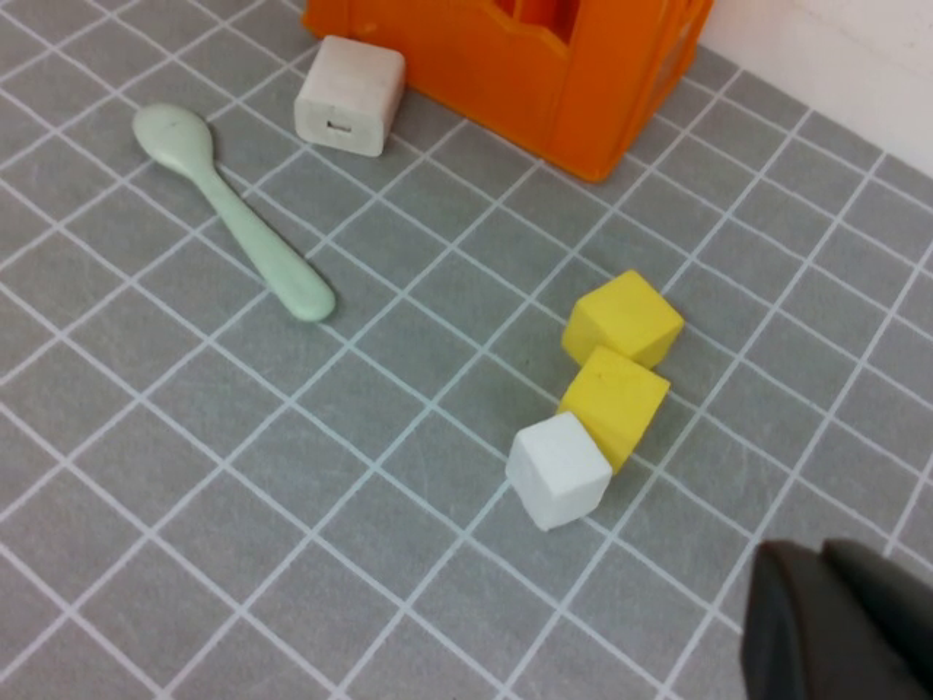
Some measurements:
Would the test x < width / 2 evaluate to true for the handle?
yes

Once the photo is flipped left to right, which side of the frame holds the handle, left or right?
right

